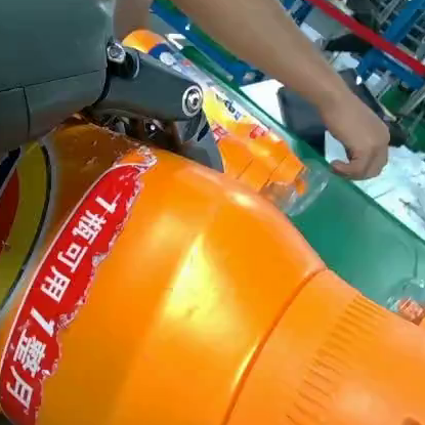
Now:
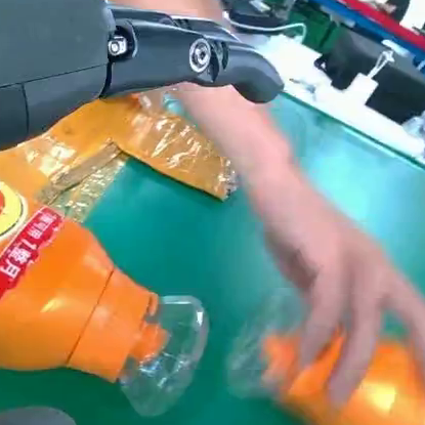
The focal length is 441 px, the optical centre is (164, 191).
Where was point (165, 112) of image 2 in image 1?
hidden
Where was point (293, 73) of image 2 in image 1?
[410, 196]
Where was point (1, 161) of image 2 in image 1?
hidden
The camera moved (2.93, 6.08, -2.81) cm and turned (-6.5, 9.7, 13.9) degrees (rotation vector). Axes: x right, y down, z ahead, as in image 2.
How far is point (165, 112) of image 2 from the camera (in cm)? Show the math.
Match in image 1: hidden, so can't triangulate
Depth ≈ 49.1 cm
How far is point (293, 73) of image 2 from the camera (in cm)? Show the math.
Match in image 1: (410, 196)
Lens distortion: small
With the camera's turn undone = (410, 196) rotated by (6.5, -9.7, -13.9) degrees = (311, 101)
Parallax in y = 101 - 73 = 28 px
Pixels from centre = 101 - 191 = -90 px
Depth = (focal length * move down - pixels from centre * move ahead) / parallax = (441 * 6.08 - (-90) * (-2.81)) / 28 = (2681.28 - 252.9) / 28 = 2428.38 / 28 = 86.7 cm
